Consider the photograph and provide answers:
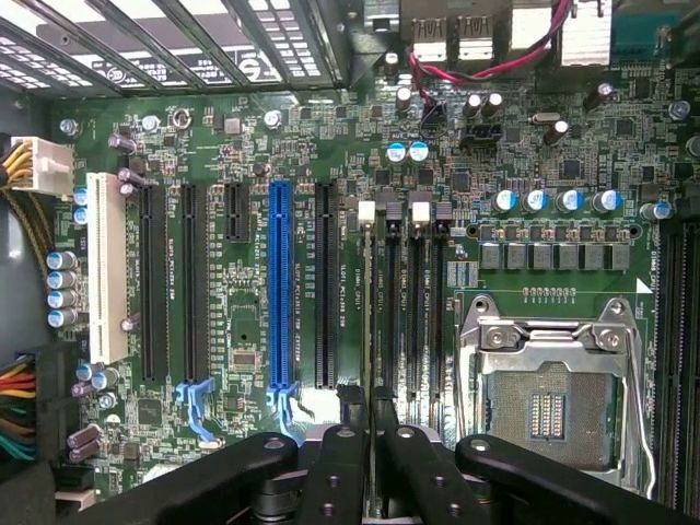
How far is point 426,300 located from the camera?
0.19 metres

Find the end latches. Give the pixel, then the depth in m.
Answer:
[366, 211], 0.175 m

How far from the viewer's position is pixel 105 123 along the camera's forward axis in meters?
0.20

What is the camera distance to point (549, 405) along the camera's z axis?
18.5cm

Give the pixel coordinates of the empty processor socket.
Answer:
(547, 406)

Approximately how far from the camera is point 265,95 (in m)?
0.20

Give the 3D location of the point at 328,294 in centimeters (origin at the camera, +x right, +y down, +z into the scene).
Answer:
(-0.9, 1.2, 19.4)

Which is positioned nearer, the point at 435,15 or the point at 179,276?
the point at 435,15

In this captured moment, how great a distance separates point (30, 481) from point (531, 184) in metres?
0.25

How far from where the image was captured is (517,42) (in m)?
0.16

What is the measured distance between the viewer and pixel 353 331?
0.20 metres

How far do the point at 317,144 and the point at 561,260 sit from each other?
0.12 metres

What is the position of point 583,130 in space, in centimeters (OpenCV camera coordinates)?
(10.0, -5.8, 18.2)

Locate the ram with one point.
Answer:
[371,420]

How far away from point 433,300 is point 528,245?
47 mm

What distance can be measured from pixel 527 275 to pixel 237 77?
151 millimetres

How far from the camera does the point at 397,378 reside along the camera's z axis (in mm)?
193

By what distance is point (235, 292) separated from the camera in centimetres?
20.1
